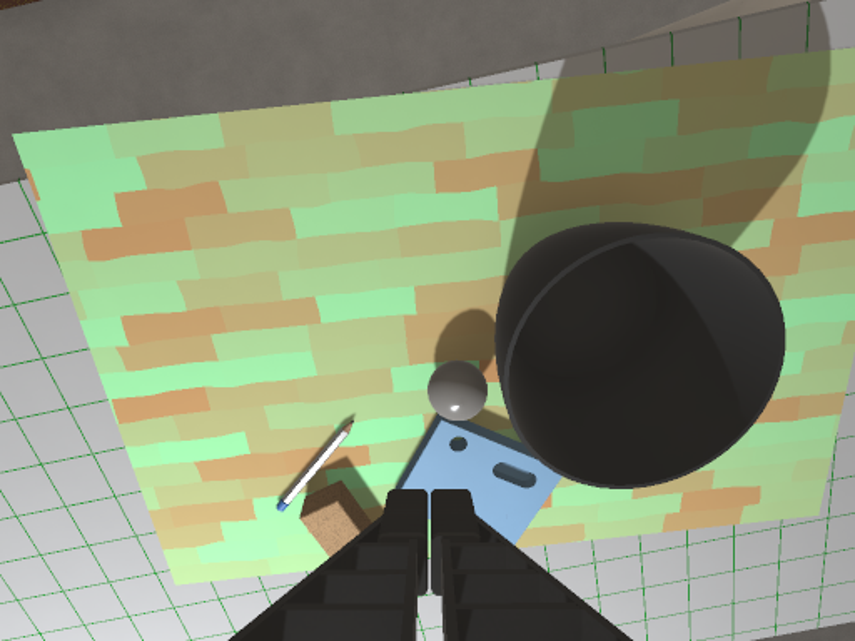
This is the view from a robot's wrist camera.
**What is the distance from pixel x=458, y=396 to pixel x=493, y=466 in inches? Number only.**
3.4

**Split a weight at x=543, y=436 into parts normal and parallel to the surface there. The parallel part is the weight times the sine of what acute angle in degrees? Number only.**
86

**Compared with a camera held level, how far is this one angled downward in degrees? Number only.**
69

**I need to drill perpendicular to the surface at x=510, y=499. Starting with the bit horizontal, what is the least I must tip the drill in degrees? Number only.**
90

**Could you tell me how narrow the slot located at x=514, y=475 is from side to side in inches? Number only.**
0.6

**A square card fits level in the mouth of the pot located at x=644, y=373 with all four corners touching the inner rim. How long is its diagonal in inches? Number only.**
5.6

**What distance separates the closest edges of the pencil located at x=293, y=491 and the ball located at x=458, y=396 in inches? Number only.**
2.5

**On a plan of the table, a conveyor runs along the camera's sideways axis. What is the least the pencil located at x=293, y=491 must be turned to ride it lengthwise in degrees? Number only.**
52

